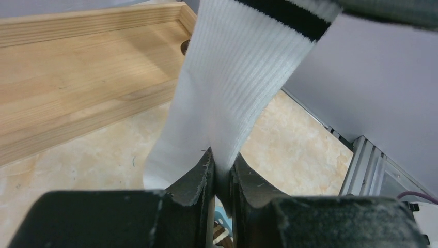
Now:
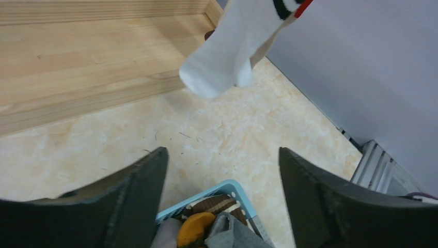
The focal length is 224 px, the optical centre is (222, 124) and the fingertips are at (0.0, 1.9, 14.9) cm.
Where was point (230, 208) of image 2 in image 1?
[218, 238]
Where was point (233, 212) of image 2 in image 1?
[222, 242]
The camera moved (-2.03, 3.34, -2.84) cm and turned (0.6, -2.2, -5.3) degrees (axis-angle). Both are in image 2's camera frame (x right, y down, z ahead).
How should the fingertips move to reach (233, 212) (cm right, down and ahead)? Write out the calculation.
Same point in image 1: (222, 242)
Lens distortion: small
Without the rotation = (222, 242) rotated by (-0.6, 2.2, 5.3) degrees = (220, 245)
Parallax in y = 245 − 212 = 33 px
Pixels from centre = 245 − 124 = 121 px
Depth = (focal length × move down − pixels from centre × move ahead) ÷ parallax = (224 × 3.34 − 121 × (-2.84)) ÷ 33 = (748.16 − (-343.64)) ÷ 33 = 1091.8 ÷ 33 = 33.1 cm
Right of the camera = (x − centre x) × depth ÷ focal length = (233 − 222) × 33.1 ÷ 224 = 1.6 cm
Down from the camera = (y − centre y) × depth ÷ focal length = (212 − 124) × 33.1 ÷ 224 = 13.0 cm
From the fingertips = (right, down, depth) − fingertips = (1.6, 13.0, 33.1) − (0.0, 1.9, 14.9) = (1.6, 11.1, 18.2) cm
Is that point where the fingertips would close? no
